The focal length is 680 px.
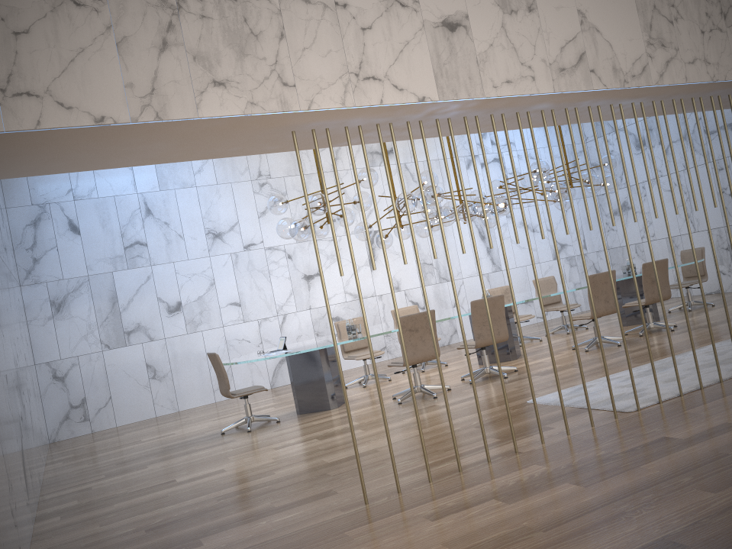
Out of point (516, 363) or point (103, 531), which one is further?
point (516, 363)

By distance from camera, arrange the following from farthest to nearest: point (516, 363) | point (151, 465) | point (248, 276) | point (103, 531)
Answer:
point (248, 276)
point (516, 363)
point (151, 465)
point (103, 531)

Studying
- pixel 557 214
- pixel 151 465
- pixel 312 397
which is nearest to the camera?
pixel 151 465

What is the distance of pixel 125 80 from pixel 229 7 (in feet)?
2.58

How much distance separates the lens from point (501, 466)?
4.56m

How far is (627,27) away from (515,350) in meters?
5.21

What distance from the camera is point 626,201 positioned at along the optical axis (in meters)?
14.8

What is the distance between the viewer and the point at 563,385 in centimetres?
696

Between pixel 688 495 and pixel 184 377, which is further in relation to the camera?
pixel 184 377

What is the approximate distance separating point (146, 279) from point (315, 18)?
8048 millimetres

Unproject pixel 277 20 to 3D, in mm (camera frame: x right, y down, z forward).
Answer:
(-542, -1555, 4146)

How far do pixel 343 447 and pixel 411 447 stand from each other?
0.79 meters

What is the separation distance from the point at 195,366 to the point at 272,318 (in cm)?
158

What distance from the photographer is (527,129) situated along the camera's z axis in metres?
15.0

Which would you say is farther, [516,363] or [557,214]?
[557,214]

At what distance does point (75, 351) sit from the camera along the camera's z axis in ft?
35.4

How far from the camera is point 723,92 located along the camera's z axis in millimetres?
6243

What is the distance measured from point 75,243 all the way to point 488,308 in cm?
832

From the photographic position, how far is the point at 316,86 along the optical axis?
166 inches

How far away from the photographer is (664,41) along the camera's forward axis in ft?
18.0

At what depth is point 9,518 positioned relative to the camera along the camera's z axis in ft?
13.2

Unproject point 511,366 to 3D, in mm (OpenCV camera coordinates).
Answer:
(1925, 1226, 8988)

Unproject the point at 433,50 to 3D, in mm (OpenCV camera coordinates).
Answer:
(459, -1517, 4586)
